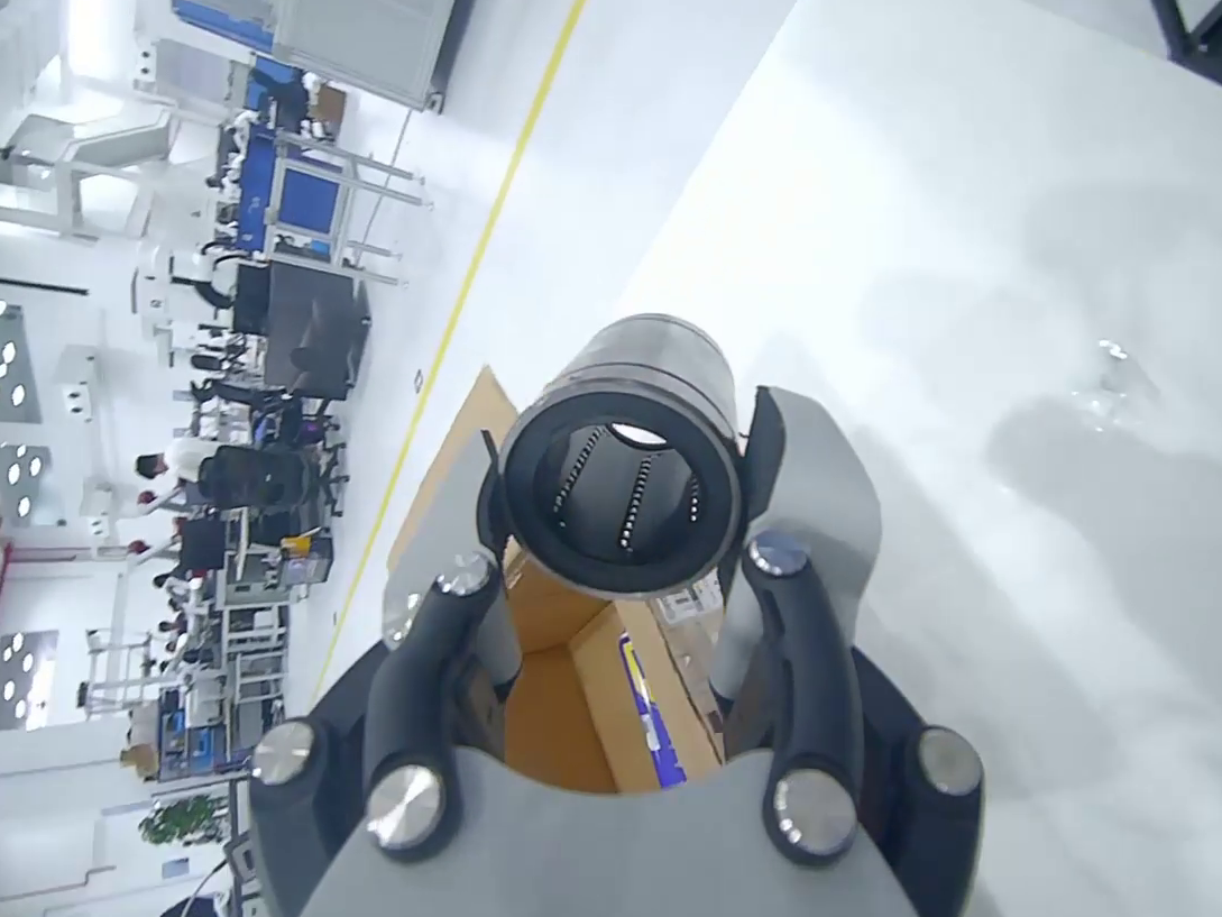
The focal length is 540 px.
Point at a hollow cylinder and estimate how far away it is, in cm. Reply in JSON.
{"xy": [623, 465], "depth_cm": 13.2}
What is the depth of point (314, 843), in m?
0.060
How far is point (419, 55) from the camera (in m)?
2.852
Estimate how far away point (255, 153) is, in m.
2.702
